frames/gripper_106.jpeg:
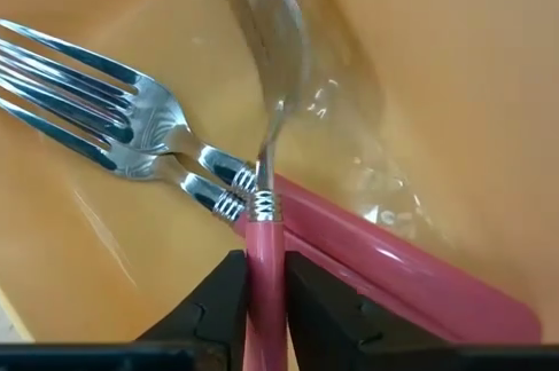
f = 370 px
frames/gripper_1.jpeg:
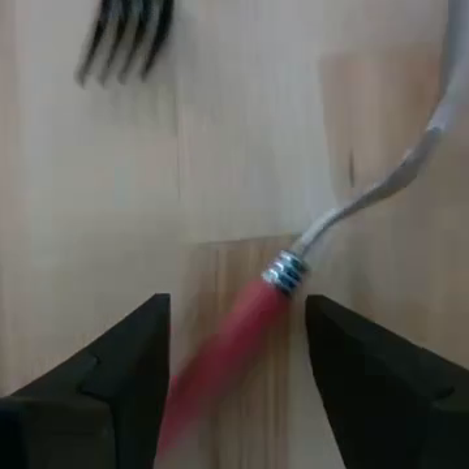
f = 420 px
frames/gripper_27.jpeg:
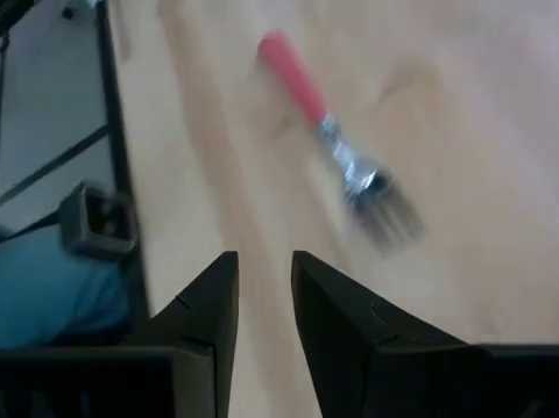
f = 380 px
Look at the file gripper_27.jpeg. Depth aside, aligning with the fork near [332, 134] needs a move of 4.8 cm right and 1.5 cm up.
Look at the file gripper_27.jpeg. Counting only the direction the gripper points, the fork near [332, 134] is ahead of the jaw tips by 14.2 cm.
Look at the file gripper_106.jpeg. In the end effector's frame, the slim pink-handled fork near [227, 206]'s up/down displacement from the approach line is 1.2 cm up.
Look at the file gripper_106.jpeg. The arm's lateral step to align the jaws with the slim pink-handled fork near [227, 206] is 1.1 cm left.
